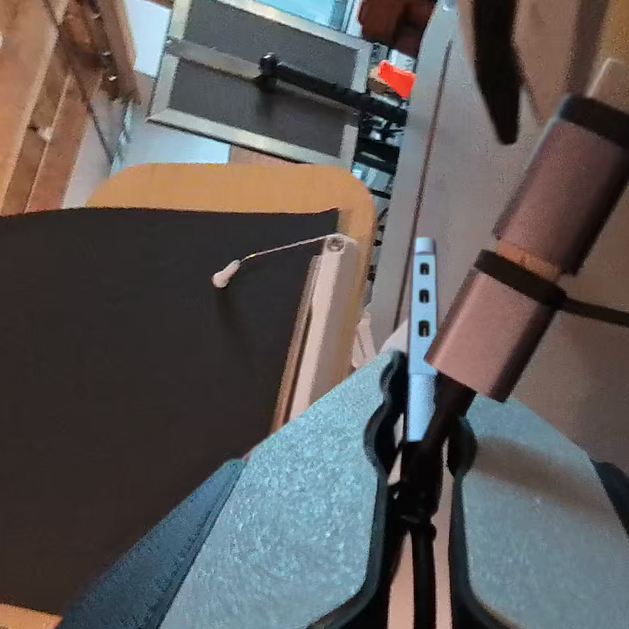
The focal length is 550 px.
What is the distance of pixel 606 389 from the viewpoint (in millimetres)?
183

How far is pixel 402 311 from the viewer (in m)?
0.535

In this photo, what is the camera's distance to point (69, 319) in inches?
17.71

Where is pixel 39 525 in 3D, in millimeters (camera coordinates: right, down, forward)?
(-174, 140, 381)

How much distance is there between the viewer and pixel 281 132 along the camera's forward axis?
3.130 feet

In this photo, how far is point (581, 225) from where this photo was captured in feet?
0.280

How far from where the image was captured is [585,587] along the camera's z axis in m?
0.062

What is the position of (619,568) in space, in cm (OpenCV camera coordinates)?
(4.1, 3.4, 6.4)

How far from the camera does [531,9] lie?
0.131 meters

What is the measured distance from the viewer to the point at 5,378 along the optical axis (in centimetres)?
45.4

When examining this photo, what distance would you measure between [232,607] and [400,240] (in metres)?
0.589

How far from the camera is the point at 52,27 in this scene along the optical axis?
19.639 ft

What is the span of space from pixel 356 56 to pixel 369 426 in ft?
3.303

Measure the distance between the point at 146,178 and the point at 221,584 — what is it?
1.452 feet

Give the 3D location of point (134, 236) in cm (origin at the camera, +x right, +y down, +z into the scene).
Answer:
(-12.6, -5.2, 45.8)
